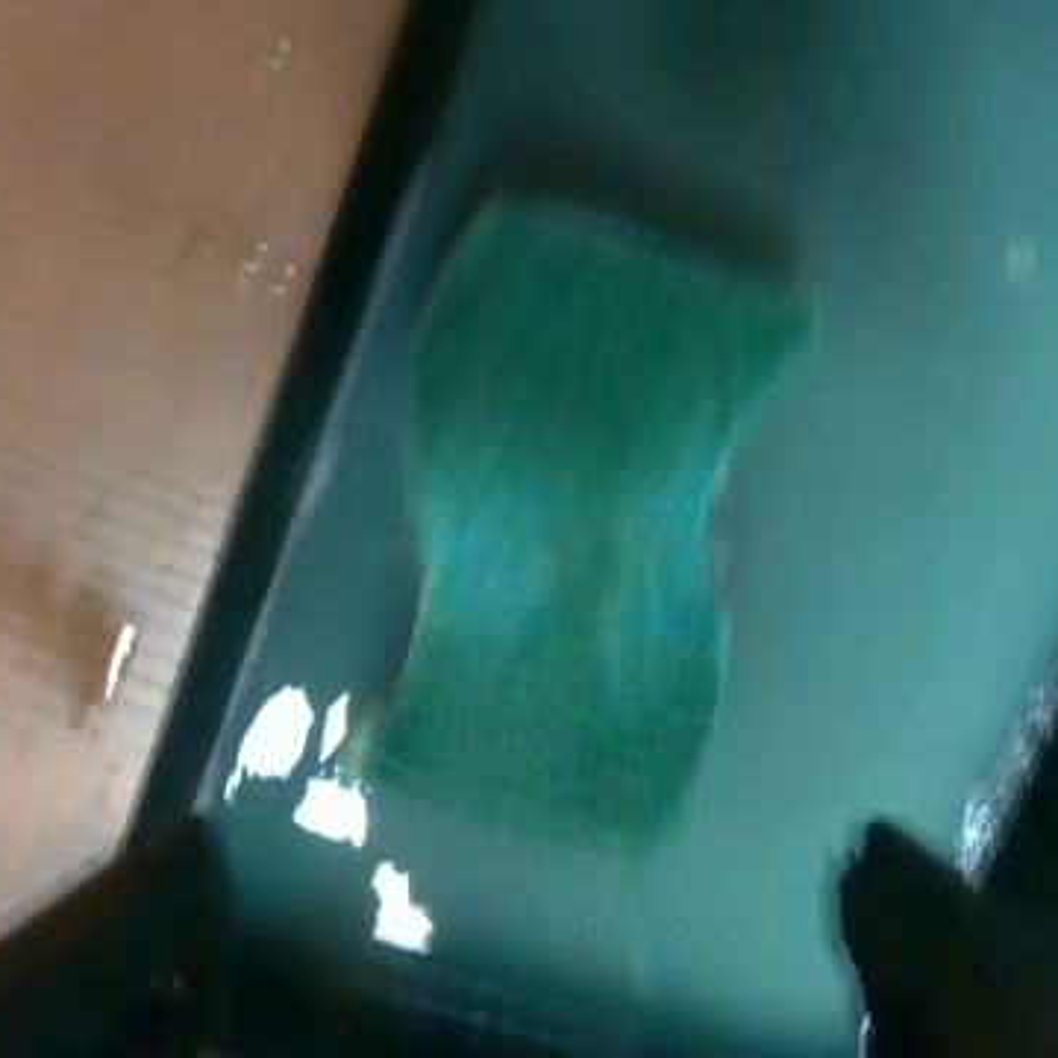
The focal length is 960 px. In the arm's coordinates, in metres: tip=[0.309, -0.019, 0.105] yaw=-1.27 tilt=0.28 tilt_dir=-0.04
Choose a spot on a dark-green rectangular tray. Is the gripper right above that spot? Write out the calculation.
Dark-green rectangular tray: at (997, 354)
Going straight down, the gripper lands at: (481, 613)
Offset right in the image ≈ 0.109 m
Offset up in the image ≈ 0.050 m
Image right, in the arm's axes = (cos(yaw), sin(yaw)) = (cos(-1.27), sin(-1.27)) = (0.296, -0.955)
Image up, in the arm's axes = (-sin(yaw), cos(yaw)) = (0.955, 0.296)
Move = offset right × image right + offset up × image up = 0.109 × (0.296, -0.955) + 0.050 × (0.955, 0.296) = (0.080, -0.089) m
New position = tip + move = (0.309, -0.019) + (0.080, -0.089) = (0.389, -0.108) m
Length of the move = √(0.080² + (-0.089)²) = 0.120 m
Lined up (within 0.02 m)? 0.120 ≥ 0.02, so no
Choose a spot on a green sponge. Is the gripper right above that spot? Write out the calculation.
Green sponge: at (571, 530)
Going straight down, the gripper lands at: (481, 613)
Offset right in the image ≈ 0.018 m
Offset up in the image ≈ 0.017 m
Image right, in the arm's axes = (cos(yaw), sin(yaw)) = (cos(-1.27), sin(-1.27)) = (0.296, -0.955)
Image up, in the arm's axes = (-sin(yaw), cos(yaw)) = (0.955, 0.296)
Move = offset right × image right + offset up × image up = 0.018 × (0.296, -0.955) + 0.017 × (0.955, 0.296) = (0.022, -0.012) m
New position = tip + move = (0.309, -0.019) + (0.022, -0.012) = (0.331, -0.031) m
Length of the move = √(0.022² + (-0.012)²) = 0.025 m
Lined up (within 0.02 m)? 0.025 ≥ 0.02, so no
